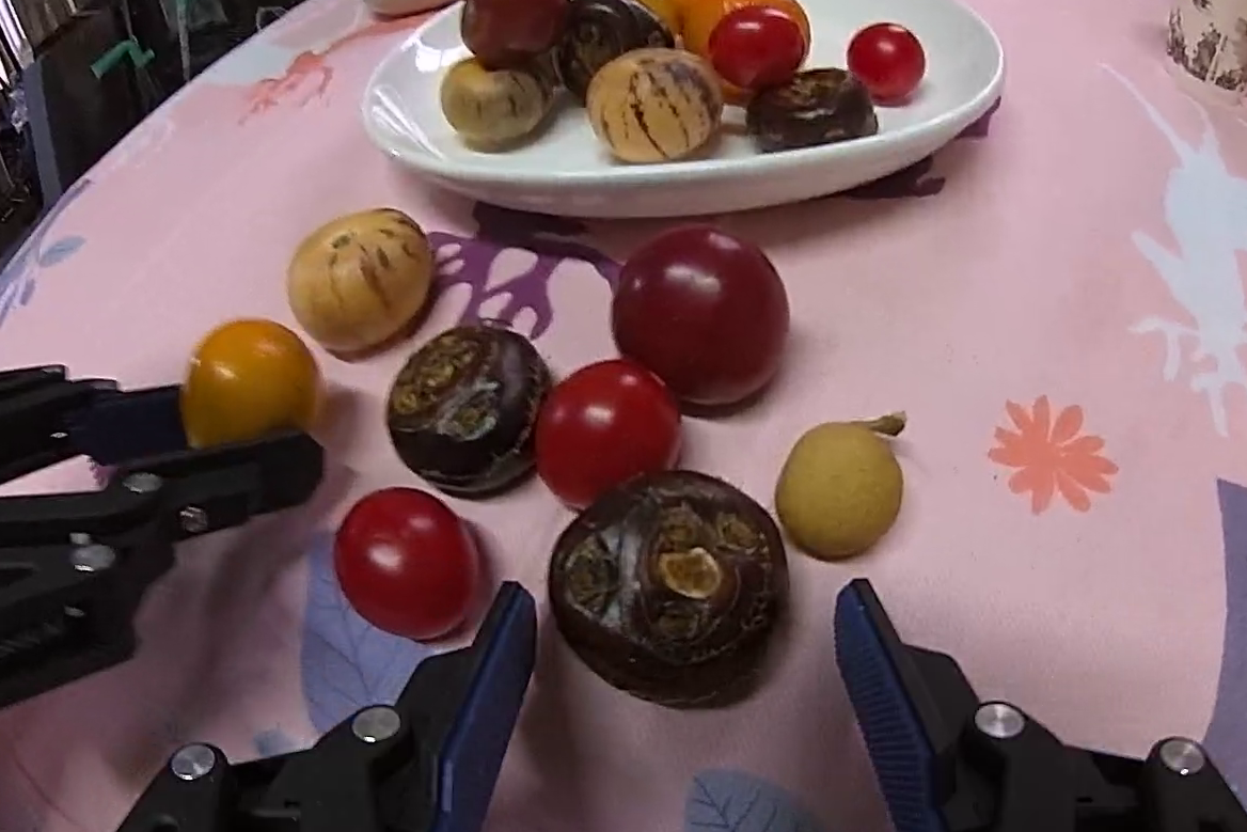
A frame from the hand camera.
Query: which one is shorter in length in real life, the small yellow fruit near (842,481) or the dark brown fruit near (671,573)?
Result: the small yellow fruit
Query: Is the red cherry tomato near (611,419) found to the left or right of the small yellow fruit near (842,481) in this wrist-cam image?
Result: left
Query: For the white plate near (564,173), the stationary target, which direction must the small yellow fruit near (842,481) be moved horizontally in the image?
Result: left
Query: Relative to the photo, should the dark brown fruit near (671,573) be pushed down or up so it arrives at the red cherry tomato near (611,419)?
Result: up
Query: Looking from the red cherry tomato near (611,419) in the image, is the white plate near (564,173) up or down?
Result: up
Query: Picture-wise, does getting the small yellow fruit near (842,481) to the white plate near (564,173) require moving it down or up?
Result: up
